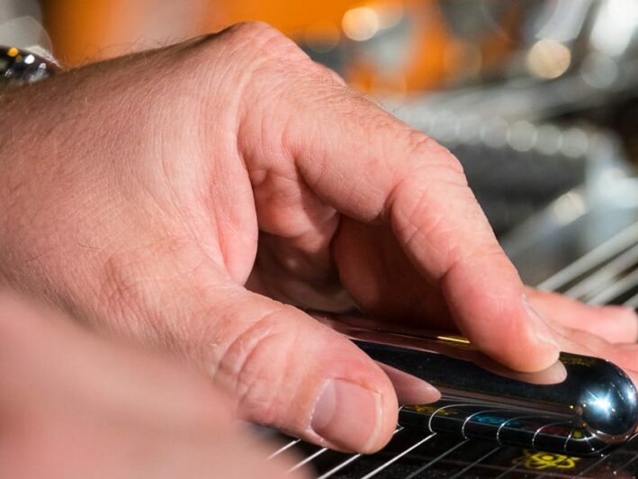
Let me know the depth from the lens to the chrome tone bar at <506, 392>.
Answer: Roughly 46.8 centimeters from the viewpoint.
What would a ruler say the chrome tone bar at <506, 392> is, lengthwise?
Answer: That's around 7.6 centimeters.
